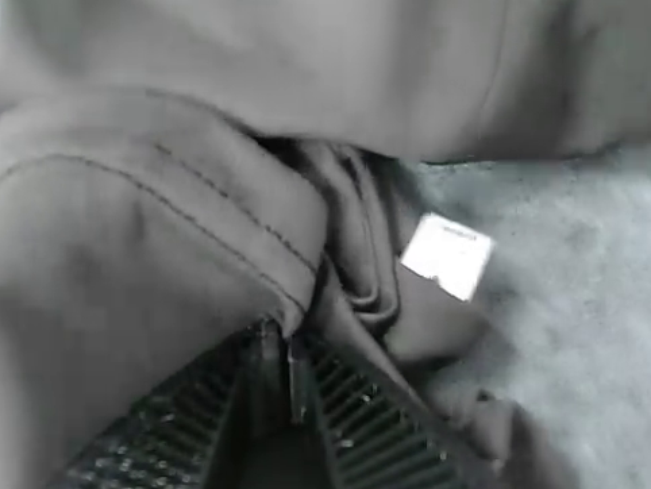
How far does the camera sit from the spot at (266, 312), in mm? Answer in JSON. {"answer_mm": 134}
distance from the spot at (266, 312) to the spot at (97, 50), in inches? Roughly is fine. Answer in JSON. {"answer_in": 3}
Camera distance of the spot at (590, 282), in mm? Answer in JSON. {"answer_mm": 131}
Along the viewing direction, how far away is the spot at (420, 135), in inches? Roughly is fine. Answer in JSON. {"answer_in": 5}
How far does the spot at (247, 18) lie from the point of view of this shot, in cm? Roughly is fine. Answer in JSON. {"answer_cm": 14}
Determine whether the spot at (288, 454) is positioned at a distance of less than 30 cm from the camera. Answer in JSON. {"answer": true}
